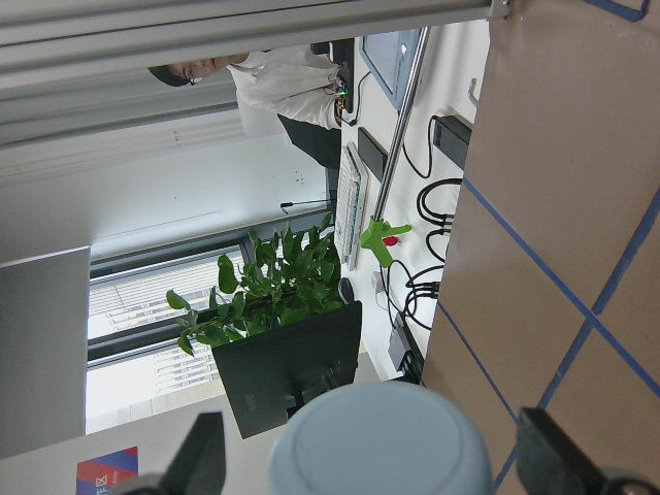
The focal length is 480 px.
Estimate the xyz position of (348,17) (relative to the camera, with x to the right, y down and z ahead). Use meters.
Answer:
(0.013, -0.191, 0.397)

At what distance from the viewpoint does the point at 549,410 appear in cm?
55.5

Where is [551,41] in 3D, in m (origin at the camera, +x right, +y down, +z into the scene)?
(0.190, -0.179, 0.415)

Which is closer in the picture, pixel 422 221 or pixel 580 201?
pixel 580 201

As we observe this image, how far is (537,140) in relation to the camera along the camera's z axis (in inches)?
18.24

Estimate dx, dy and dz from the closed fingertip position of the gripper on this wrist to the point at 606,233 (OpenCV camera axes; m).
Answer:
(0.223, -0.070, 0.249)

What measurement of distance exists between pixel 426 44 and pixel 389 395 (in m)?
0.678

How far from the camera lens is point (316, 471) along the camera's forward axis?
11.5 cm

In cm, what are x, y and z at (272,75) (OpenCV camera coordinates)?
(-18.1, -52.4, 146.5)

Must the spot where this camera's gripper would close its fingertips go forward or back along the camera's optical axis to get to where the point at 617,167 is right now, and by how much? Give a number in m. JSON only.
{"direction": "forward", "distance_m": 0.222}

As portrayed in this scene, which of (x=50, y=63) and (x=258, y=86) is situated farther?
(x=258, y=86)

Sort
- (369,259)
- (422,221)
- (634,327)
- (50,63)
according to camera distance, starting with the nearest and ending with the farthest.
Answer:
(50,63), (634,327), (422,221), (369,259)

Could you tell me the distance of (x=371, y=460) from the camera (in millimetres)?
117

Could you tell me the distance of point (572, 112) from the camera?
0.412 meters

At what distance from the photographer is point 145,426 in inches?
102.00

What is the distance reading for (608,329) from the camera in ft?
1.422

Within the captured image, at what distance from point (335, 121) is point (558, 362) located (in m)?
1.247

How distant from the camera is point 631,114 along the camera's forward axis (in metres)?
0.359

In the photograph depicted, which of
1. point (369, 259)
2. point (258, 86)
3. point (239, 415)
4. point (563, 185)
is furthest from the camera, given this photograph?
point (258, 86)

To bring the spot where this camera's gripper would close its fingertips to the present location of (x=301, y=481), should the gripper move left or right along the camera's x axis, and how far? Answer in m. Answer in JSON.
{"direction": "left", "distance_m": 0.019}

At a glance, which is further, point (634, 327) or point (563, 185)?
point (563, 185)

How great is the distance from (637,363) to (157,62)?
468 mm

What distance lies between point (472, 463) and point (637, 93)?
34.3cm

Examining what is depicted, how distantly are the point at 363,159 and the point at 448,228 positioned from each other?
45.4 cm

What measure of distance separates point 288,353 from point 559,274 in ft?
2.147

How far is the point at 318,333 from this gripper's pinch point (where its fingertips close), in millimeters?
861

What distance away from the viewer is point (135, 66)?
0.369 metres
